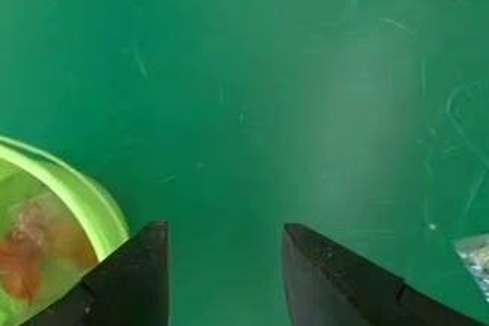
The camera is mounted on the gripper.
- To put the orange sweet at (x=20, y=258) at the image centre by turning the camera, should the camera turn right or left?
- left
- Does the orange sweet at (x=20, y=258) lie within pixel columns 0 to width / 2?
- yes
